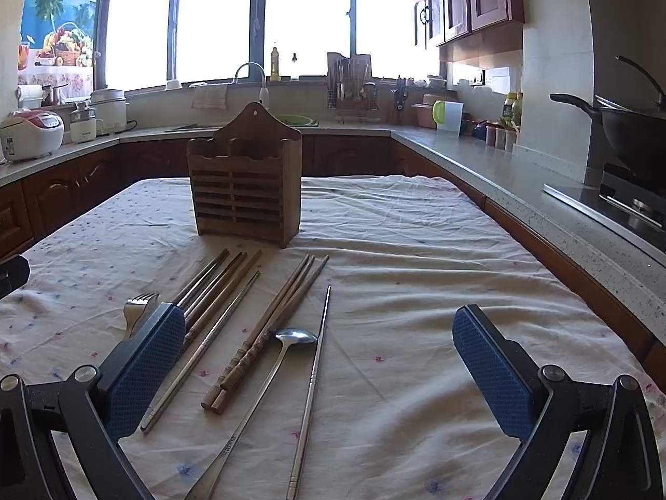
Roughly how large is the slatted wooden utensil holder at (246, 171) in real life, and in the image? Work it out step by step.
Actual size ≈ 18.5 cm
Edge pixels: (241, 236), (246, 106)
Size in pixels = √((246 - 241)² + (236 - 106)²) = 130 px
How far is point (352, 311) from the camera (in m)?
0.29
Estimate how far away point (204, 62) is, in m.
2.00
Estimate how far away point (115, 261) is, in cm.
35.0
